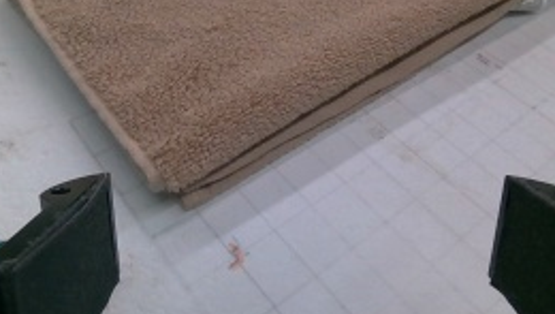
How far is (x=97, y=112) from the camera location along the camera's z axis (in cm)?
18.6

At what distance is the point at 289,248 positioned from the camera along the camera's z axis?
0.173m

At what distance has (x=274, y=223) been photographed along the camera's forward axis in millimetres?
180

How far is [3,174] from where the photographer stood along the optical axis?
178 millimetres

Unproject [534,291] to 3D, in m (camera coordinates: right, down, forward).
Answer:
(0.048, 0.025, 0.087)

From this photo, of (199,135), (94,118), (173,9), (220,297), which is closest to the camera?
(220,297)

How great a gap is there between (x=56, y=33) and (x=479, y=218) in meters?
0.206

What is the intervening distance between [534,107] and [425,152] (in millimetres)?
77

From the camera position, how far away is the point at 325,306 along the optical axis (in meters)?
0.160

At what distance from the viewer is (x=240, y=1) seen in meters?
0.245

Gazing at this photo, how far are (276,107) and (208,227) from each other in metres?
0.056

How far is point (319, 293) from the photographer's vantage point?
16.3cm

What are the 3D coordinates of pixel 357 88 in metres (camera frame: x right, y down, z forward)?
(0.038, -0.032, 0.222)

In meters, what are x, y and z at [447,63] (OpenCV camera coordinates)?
(0.094, -0.052, 0.264)

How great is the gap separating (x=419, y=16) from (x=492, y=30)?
8.2 cm

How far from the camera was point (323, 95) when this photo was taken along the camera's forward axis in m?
0.205

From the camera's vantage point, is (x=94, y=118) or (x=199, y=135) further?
(x=94, y=118)

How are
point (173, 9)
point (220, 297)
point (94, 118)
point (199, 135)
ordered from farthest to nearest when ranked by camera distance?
point (173, 9) > point (94, 118) > point (199, 135) > point (220, 297)

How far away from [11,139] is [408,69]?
0.626ft

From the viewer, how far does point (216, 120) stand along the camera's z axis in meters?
0.182

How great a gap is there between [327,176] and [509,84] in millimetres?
130

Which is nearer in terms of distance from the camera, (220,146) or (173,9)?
(220,146)
